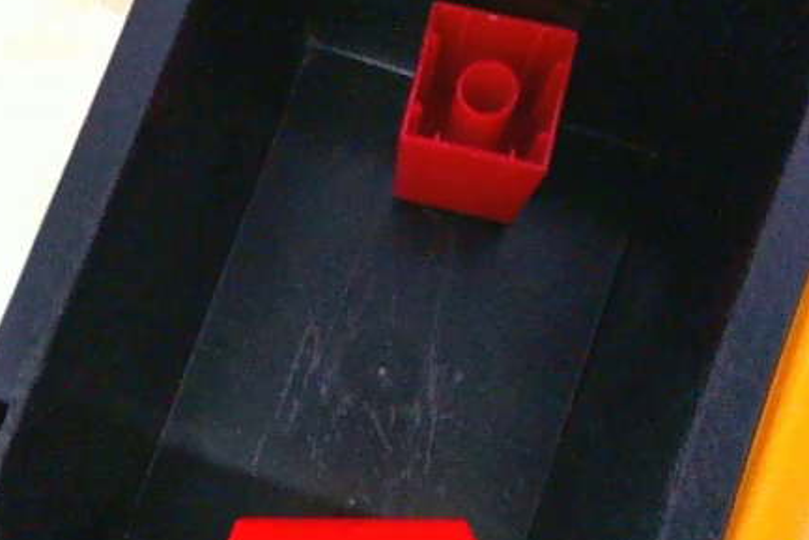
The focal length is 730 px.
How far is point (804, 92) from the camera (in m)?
0.12
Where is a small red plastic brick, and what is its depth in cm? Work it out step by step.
Position in the image: (492, 73)
Opposite edges: (460, 212), (505, 17)
Span in the image = sqrt((505 - 460)^2 + (212 - 17)^2) = 200 px
Physical span: about 4.5 cm
Depth = focal length * physical span / span in the image = 730 * 4.5 / 200 = 16.4 cm
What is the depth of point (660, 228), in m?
0.17
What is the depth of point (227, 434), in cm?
19.0
